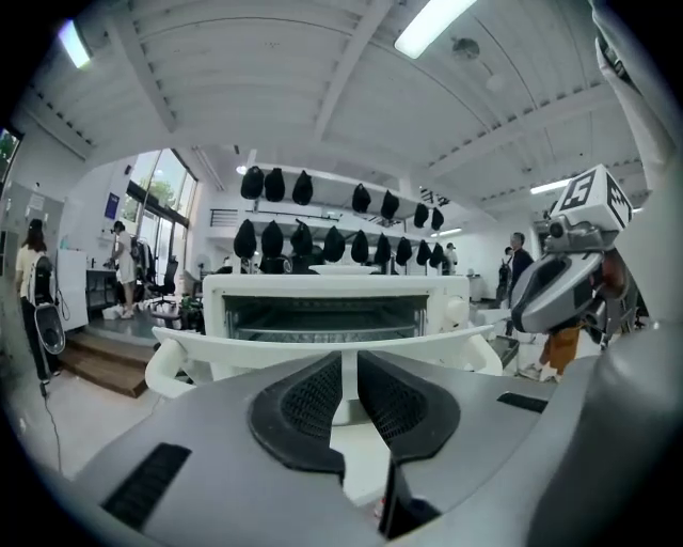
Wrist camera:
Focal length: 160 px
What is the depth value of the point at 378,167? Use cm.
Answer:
roughly 210.3 centimetres
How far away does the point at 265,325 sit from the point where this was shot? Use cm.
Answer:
roughly 24.1 centimetres
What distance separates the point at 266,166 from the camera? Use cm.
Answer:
roughly 102.1 centimetres
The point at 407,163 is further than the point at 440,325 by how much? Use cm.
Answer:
roughly 195.7 centimetres
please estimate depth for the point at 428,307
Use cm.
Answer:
roughly 24.2 centimetres
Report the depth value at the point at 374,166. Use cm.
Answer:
roughly 209.4 centimetres
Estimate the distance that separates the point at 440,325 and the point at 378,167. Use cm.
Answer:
roughly 250.2 centimetres
